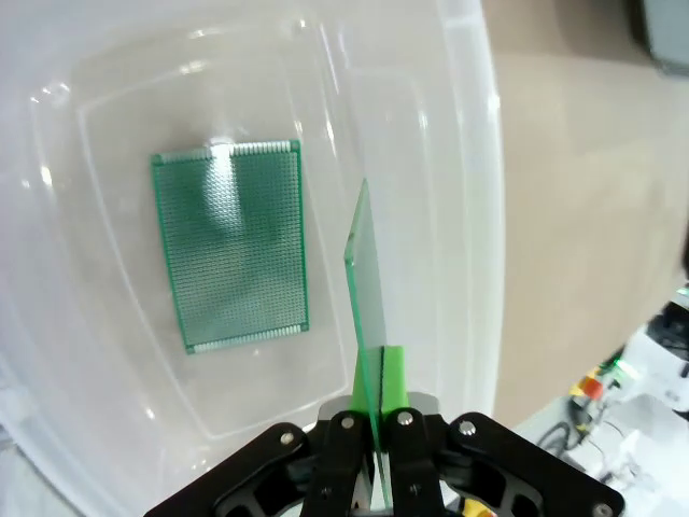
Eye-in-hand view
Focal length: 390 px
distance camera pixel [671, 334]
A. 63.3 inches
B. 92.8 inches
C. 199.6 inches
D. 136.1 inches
B.
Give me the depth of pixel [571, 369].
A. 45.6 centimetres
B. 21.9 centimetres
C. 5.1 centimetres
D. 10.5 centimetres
A.
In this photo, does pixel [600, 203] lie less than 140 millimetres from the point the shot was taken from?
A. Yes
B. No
B.
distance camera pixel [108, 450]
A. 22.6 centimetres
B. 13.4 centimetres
A.
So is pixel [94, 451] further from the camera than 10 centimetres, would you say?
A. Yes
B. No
A.
